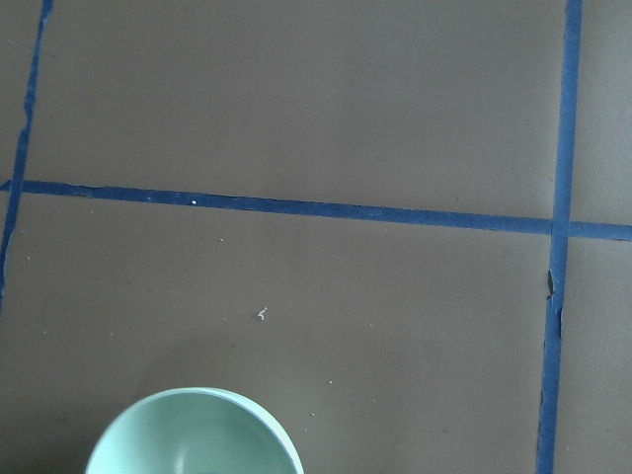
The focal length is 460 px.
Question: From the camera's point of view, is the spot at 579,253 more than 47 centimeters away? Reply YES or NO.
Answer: NO

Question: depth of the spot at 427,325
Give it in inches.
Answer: 12.0 inches

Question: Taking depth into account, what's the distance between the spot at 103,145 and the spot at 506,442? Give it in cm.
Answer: 35.4 centimeters

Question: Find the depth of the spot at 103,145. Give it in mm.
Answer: 349 millimeters

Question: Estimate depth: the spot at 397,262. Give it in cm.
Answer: 31.2 centimeters

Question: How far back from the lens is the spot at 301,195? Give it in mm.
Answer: 325 millimeters

